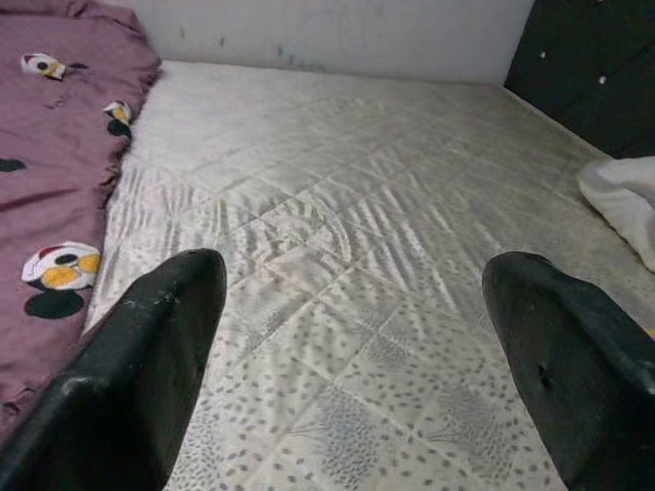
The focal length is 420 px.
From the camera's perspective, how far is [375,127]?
43.49 inches

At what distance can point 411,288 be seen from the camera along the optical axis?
0.622 meters

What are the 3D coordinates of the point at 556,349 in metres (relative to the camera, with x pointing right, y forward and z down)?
(0.039, 0.072, 0.018)

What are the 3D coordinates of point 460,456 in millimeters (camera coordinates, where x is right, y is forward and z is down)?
(133, 429, 218)

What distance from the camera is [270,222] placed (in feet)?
2.325

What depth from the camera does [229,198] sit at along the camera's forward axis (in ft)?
2.459

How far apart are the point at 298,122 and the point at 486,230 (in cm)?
55.3

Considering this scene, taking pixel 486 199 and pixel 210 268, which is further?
pixel 486 199

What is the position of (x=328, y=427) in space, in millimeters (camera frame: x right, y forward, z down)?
(-4, 437, 191)

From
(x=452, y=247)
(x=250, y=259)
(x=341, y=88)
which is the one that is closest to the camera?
(x=250, y=259)

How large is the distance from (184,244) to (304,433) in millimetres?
344

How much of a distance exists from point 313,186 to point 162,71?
729 millimetres

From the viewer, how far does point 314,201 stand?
77.9cm

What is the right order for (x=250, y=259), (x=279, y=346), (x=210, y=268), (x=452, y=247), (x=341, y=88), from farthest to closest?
(x=341, y=88), (x=452, y=247), (x=250, y=259), (x=279, y=346), (x=210, y=268)

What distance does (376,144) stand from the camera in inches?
39.96

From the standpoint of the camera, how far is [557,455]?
7.3cm

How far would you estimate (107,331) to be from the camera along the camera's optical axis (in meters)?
0.062

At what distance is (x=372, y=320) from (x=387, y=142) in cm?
60.0

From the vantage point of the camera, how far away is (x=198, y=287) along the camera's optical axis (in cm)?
8.3

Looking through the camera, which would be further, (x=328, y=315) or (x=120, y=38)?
(x=120, y=38)

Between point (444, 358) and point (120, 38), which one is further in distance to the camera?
point (120, 38)

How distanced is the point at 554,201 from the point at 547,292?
37.93 inches

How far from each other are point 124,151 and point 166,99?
0.994 feet
